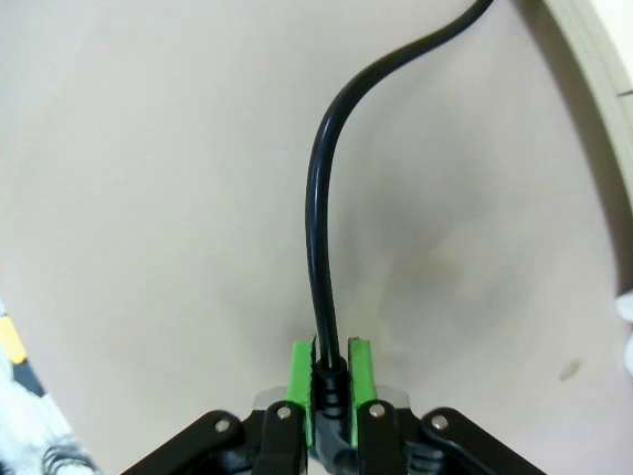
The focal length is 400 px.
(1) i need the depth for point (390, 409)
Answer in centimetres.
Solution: about 10.0 centimetres
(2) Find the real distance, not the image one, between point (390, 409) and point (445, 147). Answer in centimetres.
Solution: about 13.3 centimetres
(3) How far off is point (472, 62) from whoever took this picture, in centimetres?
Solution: about 17.7 centimetres
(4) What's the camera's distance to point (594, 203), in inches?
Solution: about 7.0 inches
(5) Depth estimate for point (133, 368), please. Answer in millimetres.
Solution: about 233 millimetres
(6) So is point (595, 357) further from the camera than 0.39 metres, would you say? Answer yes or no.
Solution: no
